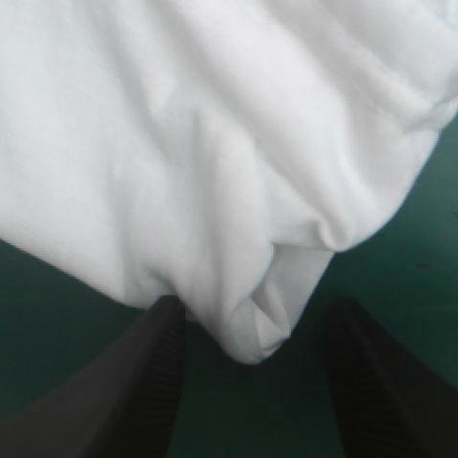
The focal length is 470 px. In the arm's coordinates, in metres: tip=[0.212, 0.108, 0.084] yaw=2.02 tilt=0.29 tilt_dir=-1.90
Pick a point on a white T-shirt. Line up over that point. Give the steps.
White T-shirt: at (187, 143)
Spot straight below the gripper: (257, 330)
Error right in the picture ~ -0.018 m
Error up in the picture ~ 0.048 m
Picture right, in the arm's axes = (cos(yaw), sin(yaw)) = (cos(2.02), sin(2.02)) = (-0.434, 0.901)
Picture up, in the arm's axes = (-sin(yaw), cos(yaw)) = (-0.901, -0.434)
Move = error right * picture right + error up * picture up = -0.018 * (-0.434, 0.901) + 0.048 * (-0.901, -0.434) = (-0.035, -0.037) m
Target = tip + move = (0.212, 0.108) + (-0.035, -0.037) = (0.177, 0.071) m
Length of the move = sqrt((-0.035)**2 + (-0.037)**2) = 0.051 m
Lined up before moving (within 0.02 m)? 0.051 >= 0.02, so no
